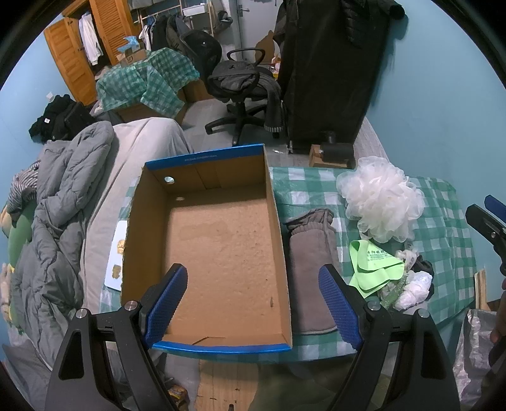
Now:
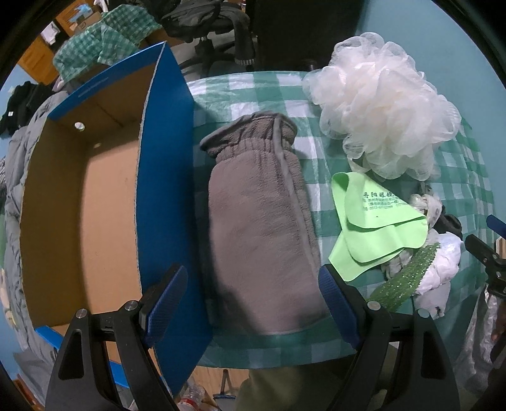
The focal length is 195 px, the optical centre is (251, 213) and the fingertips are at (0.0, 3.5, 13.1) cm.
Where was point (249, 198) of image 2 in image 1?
[314, 254]
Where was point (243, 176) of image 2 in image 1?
[311, 243]
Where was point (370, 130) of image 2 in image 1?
[373, 217]
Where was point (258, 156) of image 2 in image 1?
[317, 232]
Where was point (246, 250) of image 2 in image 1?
[311, 280]
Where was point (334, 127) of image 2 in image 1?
[353, 214]
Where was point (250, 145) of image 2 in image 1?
[313, 226]
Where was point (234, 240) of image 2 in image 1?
[306, 274]
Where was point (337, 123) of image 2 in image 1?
[355, 212]
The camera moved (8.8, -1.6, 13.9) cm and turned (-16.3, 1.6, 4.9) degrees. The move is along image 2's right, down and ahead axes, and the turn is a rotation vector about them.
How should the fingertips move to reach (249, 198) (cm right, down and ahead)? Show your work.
Same point in image 1: (314, 254)
Lens distortion: too large to triangulate
Depth by eye ≈ 14.7 cm
Right of the camera = (x - centre x) × depth / focal length = (249 - 251) × 14.7 / 195 = -0.2 cm
Down from the camera = (y - centre y) × depth / focal length = (198 - 213) × 14.7 / 195 = -1.1 cm
From the fingertips = (right, down, depth) - fingertips = (-0.2, -1.1, 14.7) - (0.0, 3.5, 13.1) = (-0.2, -4.6, 1.6) cm
If I closed now, would that point be between the fingertips? no
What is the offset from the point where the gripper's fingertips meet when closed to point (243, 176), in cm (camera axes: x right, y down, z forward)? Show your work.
Same point in image 1: (311, 243)
Lens distortion: too large to triangulate
Depth by eye ≈ 14.8 cm
Right of the camera = (x - centre x) × depth / focal length = (243 - 251) × 14.8 / 195 = -0.6 cm
Down from the camera = (y - centre y) × depth / focal length = (176 - 213) × 14.8 / 195 = -2.8 cm
From the fingertips = (right, down, depth) - fingertips = (-0.6, -2.8, 14.8) - (0.0, 3.5, 13.1) = (-0.6, -6.3, 1.7) cm
If I closed now, would that point be between the fingertips? no
